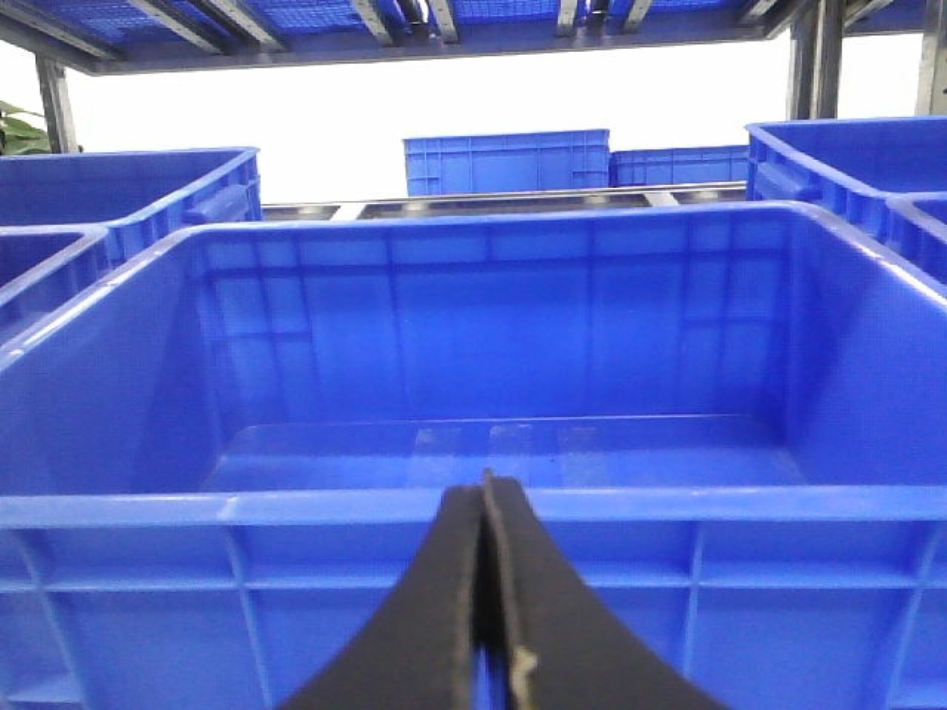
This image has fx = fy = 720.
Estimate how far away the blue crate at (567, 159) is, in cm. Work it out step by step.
True size: about 39.7 cm
Edges: (407, 167), (606, 158)
Apparent size = sqrt((606 - 407)^2 + (167 - 158)^2) = 199 px
Distance = focal length * true size / apparent size = 720 * 39.7 / 199 = 143.6 cm
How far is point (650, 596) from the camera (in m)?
0.22
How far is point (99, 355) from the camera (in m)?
0.38
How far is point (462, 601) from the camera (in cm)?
8.0
